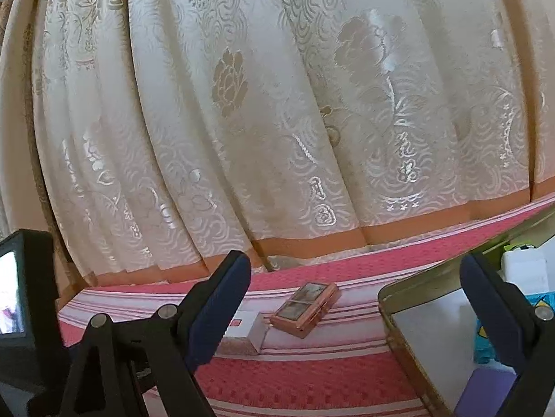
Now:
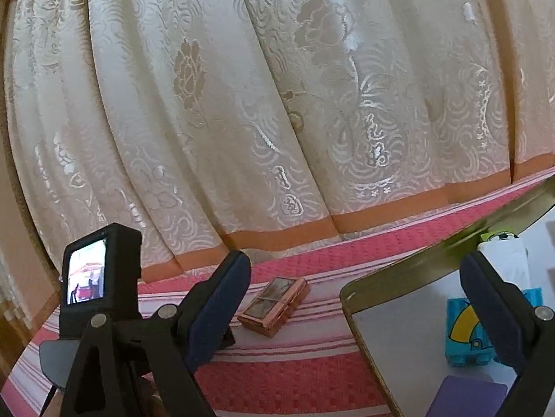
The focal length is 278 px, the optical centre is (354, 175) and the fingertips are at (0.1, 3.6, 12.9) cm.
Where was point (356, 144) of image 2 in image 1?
[389, 160]
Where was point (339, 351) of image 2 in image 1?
[370, 351]
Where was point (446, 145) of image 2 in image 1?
[471, 164]
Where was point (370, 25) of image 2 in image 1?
[406, 48]
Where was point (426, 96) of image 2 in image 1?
[454, 117]
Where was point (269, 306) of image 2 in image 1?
[302, 308]
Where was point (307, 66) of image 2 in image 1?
[346, 84]
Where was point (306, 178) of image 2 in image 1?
[341, 189]
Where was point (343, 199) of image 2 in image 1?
[374, 212]
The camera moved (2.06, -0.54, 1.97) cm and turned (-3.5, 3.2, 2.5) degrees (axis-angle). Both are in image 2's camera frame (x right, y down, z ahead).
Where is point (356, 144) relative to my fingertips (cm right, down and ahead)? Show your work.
Same point in image 1: (389, 160)
Lens distortion: too large to triangulate
Estimated depth ≈ 32.5 cm
Right of the camera = (x - centre x) * depth / focal length = (356 - 354) * 32.5 / 278 = 0.2 cm
Down from the camera = (y - centre y) * depth / focal length = (144 - 175) * 32.5 / 278 = -3.6 cm
From the fingertips = (right, down, depth) - fingertips = (0.2, -3.6, 32.5) - (0.1, 3.6, 12.9) = (0.1, -7.2, 19.6) cm
If I closed now, would that point be between the fingertips? no
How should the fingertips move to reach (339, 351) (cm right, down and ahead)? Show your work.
Same point in image 1: (370, 351)
Lens distortion: significant, but it mostly cancels in the depth
Without the rotation = (370, 351) rotated by (3.5, -3.2, -2.5) degrees = (361, 327)
Disparity in y = 327 - 351 = -24 px
Pixels from centre = 327 - 175 = 152 px
Depth = (focal length * move down - pixels from centre * move ahead) / disparity = (278 * (-0.54) - 152 * 1.97) / (-24) = (-150.12 - 299.44) / (-24) = -449.56 / (-24) = 18.7 cm
Right of the camera ≈ -1.1 cm
Down from the camera ≈ 13.8 cm
From the fingertips = (right, down, depth) - fingertips = (-1.1, 13.8, 18.7) - (0.1, 3.6, 12.9) = (-1.2, 10.2, 5.8) cm
If I closed now, would that point be between the fingertips? no
